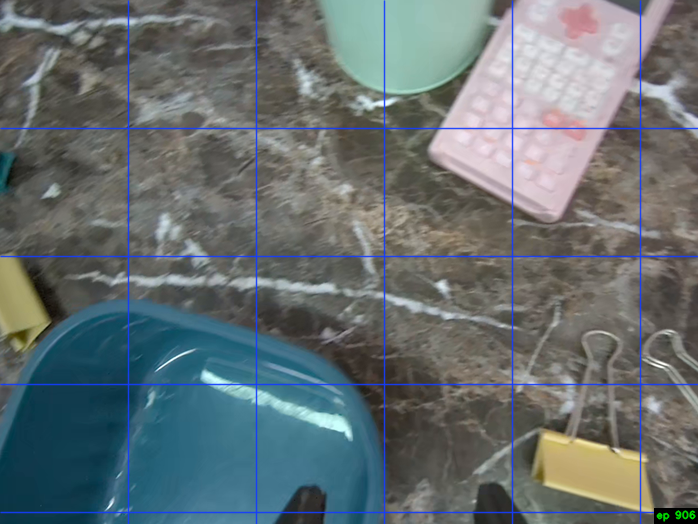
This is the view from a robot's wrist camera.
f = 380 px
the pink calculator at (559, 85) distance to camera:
21 cm.
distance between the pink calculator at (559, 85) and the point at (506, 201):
6 cm.
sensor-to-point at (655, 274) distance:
19 cm.
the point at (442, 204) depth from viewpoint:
23 cm.
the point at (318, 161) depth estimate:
25 cm.
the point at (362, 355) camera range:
22 cm.
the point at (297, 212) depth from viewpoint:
24 cm.
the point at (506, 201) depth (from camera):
22 cm.
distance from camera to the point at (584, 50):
21 cm.
